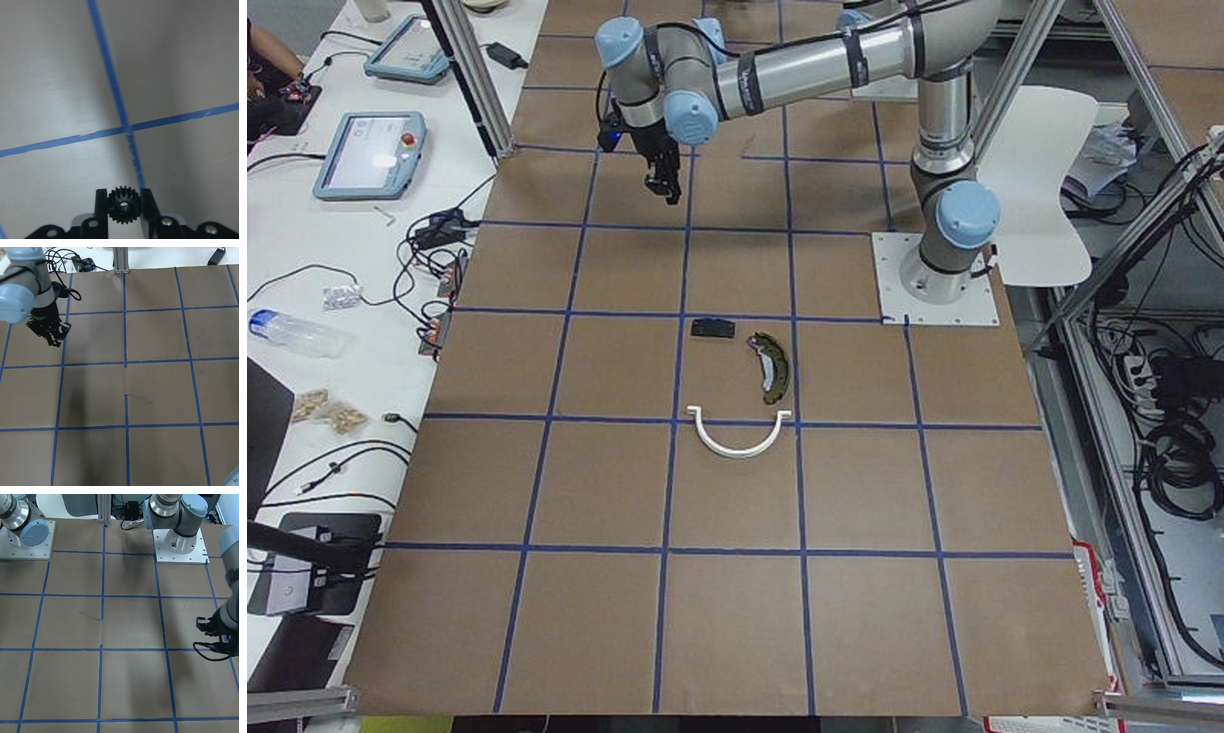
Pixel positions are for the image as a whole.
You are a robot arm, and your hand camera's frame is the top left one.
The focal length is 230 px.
Weighing the point at <235, 227> against the bearing gear near <124, 206> for camera distance, the nearer is the bearing gear near <124, 206>.
From the bearing gear near <124, 206> to the point at <187, 91> it is nineteen centimetres.
In camera coordinates, the point at <198, 113> has a depth of thirty centimetres.
Looking through the camera, the point at <152, 211> is about thirteen centimetres away.
The real-world distance between the point at <228, 155> and the point at <235, 227> is approximately thirteen centimetres.
